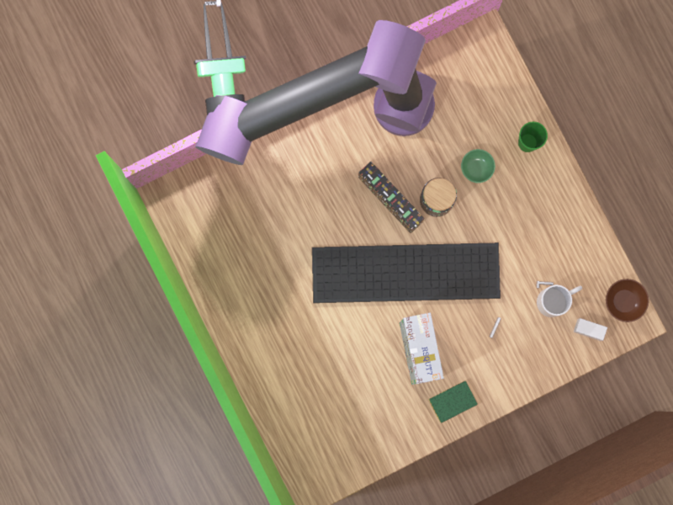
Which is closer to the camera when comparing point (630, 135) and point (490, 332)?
point (490, 332)

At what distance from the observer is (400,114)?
3.53 metres

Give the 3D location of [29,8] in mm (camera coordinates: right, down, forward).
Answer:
(-859, -682, 4396)

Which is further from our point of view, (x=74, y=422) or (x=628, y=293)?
(x=74, y=422)

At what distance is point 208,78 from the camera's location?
4.38 metres

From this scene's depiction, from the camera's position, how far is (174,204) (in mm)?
3660

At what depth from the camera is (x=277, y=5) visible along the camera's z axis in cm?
439.7

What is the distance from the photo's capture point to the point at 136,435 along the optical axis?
4.29 metres

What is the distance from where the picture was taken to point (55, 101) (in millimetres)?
4372

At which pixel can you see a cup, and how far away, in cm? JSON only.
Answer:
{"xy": [532, 136], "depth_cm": 367.1}

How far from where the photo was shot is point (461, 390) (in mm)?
3597

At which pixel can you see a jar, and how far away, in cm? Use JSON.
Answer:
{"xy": [437, 197], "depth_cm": 354.7}

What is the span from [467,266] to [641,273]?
883mm

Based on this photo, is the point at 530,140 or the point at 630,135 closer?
the point at 530,140

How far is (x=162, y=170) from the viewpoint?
3.60 meters

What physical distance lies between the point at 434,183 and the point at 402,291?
26.8cm

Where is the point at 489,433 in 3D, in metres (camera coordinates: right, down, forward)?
(0.417, 0.496, 4.290)

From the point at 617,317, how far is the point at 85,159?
1.59m

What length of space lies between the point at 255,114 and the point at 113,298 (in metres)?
1.22
